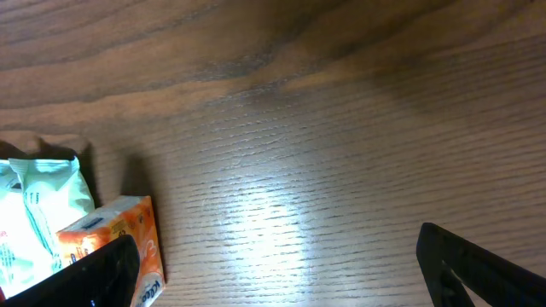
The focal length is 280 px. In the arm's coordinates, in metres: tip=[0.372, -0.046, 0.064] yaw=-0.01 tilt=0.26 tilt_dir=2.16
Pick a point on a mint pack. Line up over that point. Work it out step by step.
Mint pack: at (35, 212)
Spot straight below the gripper: (289, 184)
Gap right in the image ≈ -0.159 m
Gap up in the image ≈ -0.022 m
Image right, in the arm's axes = (cos(yaw), sin(yaw)) = (cos(-0.01), sin(-0.01)) = (1.000, -0.010)
Image up, in the arm's axes = (-sin(yaw), cos(yaw)) = (0.010, 1.000)
Move = gap right · image right + gap up · image up = -0.159 · (1.000, -0.010) + (-0.022) · (0.010, 1.000) = (-0.159, -0.020) m
Goal = tip + move = (0.372, -0.046) + (-0.159, -0.020) = (0.213, -0.066) m
Distance to move = √((-0.159)² + (-0.020)²) = 0.160 m
Lined up before the move (within 0.02 m)? 0.160 ≥ 0.02, so no
